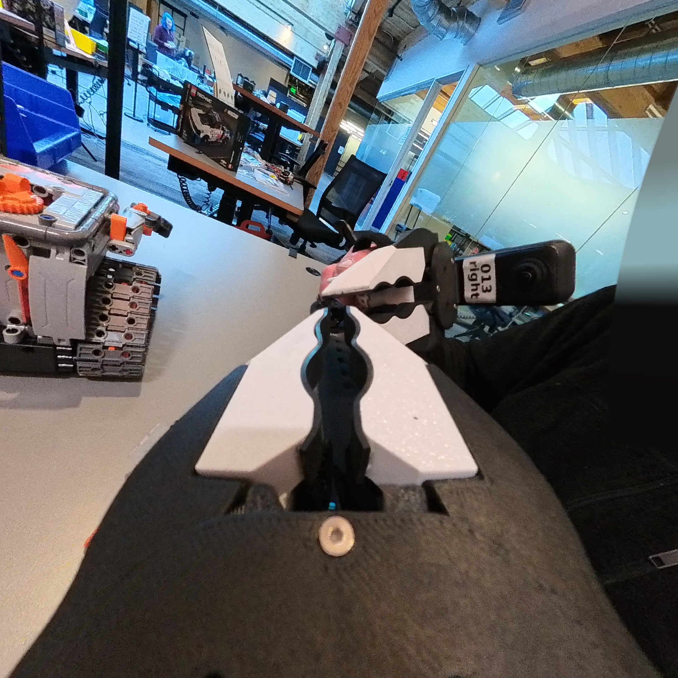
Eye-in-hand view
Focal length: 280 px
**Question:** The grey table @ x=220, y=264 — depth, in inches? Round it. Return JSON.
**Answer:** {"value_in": 18}

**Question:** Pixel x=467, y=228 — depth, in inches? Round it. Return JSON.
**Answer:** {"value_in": 132}

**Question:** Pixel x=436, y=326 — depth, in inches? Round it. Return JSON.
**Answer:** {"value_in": 9}

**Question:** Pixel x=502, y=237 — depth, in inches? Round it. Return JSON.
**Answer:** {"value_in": 117}

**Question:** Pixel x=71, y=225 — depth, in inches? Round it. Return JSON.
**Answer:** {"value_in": 7}

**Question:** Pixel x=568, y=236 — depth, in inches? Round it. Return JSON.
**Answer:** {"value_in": 97}

